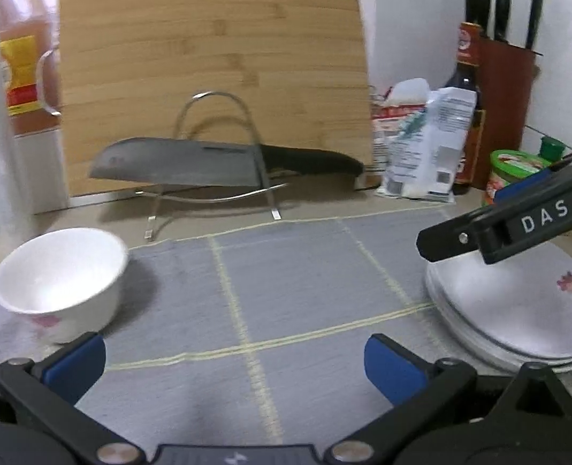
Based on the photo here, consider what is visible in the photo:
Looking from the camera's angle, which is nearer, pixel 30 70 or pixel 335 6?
pixel 30 70

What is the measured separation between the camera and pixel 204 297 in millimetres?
331

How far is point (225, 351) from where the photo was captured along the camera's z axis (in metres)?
0.28

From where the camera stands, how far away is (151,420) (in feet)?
0.73

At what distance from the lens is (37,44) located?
0.36 m

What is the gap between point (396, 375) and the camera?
4.52 inches

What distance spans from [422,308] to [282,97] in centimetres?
26.4

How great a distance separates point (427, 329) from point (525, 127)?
1.477 feet

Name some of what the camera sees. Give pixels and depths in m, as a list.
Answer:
- bamboo board (213, 70): 0.392 m
- grey woven mat (294, 289): 0.347 m

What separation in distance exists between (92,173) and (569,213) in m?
0.39

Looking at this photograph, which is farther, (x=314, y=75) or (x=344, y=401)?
(x=314, y=75)

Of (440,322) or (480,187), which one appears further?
(480,187)

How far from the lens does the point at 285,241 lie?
0.41 m

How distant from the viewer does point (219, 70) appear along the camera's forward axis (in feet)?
1.29

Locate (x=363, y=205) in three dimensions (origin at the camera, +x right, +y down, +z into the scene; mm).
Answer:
(97, -33, 494)

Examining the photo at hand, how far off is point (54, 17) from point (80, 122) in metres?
0.17

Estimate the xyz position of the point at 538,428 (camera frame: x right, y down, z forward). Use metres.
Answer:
(0.051, 0.037, 0.059)

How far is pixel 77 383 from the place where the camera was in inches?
3.99
